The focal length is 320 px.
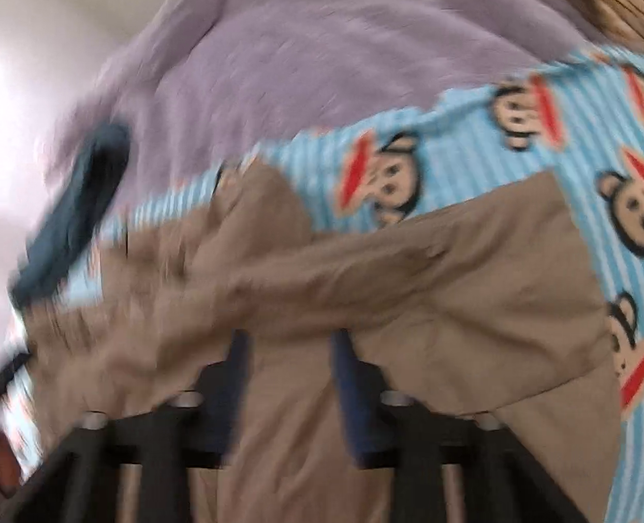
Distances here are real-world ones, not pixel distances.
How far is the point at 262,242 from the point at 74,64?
7.632 feet

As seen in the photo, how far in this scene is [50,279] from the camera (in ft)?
1.45

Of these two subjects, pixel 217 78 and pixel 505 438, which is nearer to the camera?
pixel 505 438

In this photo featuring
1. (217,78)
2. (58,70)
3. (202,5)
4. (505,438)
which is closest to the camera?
(505,438)

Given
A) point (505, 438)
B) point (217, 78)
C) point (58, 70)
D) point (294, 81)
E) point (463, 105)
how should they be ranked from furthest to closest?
point (58, 70)
point (217, 78)
point (294, 81)
point (463, 105)
point (505, 438)

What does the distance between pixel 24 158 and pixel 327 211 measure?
1.88 m

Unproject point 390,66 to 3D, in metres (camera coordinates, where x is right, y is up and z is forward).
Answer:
(0.073, 0.192, 0.270)

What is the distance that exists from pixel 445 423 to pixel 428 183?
184mm

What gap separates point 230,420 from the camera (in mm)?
73

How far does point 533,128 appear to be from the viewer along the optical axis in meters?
0.19

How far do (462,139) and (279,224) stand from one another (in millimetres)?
156

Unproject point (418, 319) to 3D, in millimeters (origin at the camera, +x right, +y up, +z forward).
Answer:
(57, -34, 179)

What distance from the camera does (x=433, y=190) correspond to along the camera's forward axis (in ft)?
0.71

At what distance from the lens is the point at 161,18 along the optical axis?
1.517ft

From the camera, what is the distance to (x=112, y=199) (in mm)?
411

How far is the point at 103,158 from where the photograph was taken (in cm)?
43.4

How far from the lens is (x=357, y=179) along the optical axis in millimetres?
241

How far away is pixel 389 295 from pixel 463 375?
6.4 centimetres

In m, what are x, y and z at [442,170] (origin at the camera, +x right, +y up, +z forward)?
(0.091, 0.067, 0.220)

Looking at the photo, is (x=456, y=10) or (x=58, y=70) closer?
(x=456, y=10)

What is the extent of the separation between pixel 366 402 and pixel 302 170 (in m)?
0.22

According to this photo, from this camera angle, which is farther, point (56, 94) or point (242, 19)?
point (56, 94)

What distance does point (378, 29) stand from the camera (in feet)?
0.95
